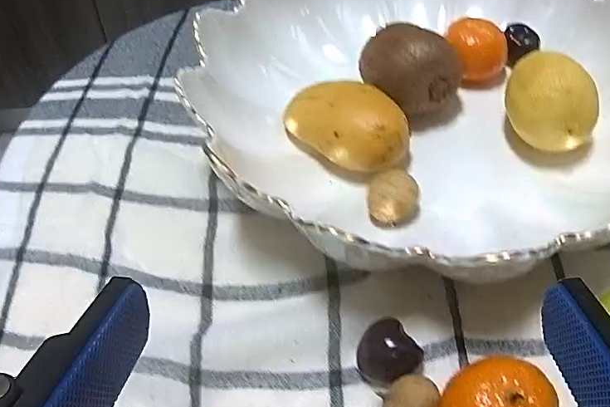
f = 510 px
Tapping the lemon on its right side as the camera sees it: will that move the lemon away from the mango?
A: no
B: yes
A

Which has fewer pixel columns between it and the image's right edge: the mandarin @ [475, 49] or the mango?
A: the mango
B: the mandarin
B

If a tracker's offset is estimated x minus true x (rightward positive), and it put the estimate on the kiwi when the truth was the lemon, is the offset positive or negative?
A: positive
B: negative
B

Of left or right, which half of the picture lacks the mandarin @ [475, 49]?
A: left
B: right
A

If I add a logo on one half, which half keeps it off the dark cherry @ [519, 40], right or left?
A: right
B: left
B

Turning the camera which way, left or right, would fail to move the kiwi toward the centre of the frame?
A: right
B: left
B

